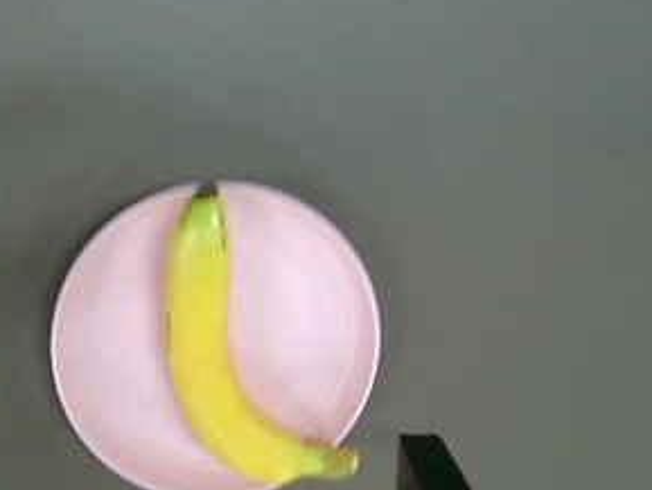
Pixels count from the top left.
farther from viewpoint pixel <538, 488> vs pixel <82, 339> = pixel <538, 488>
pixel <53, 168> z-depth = 51 cm
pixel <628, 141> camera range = 58 cm
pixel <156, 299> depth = 53 cm
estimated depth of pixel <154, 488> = 55 cm
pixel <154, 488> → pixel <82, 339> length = 10 cm
